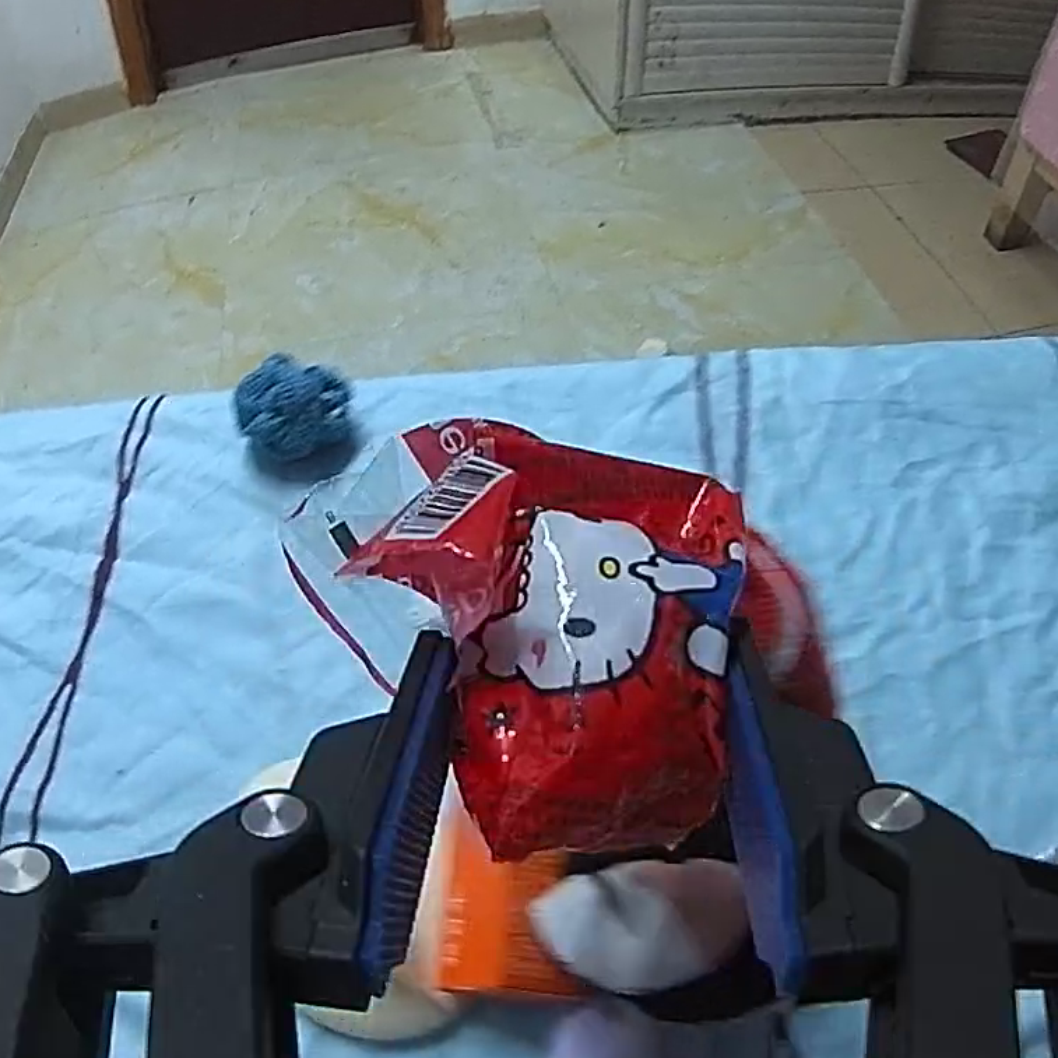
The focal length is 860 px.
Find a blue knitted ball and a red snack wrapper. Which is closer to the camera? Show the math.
Blue knitted ball: pixel (291, 412), depth ≈ 26.8 cm
Red snack wrapper: pixel (586, 583), depth ≈ 10.8 cm
Compare the depths: 10.8 < 26.8
Closer to the camera: red snack wrapper
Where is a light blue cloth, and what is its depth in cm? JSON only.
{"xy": [1051, 545], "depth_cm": 26.6}
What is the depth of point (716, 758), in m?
0.103
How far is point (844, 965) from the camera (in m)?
0.063
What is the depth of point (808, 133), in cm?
194.3
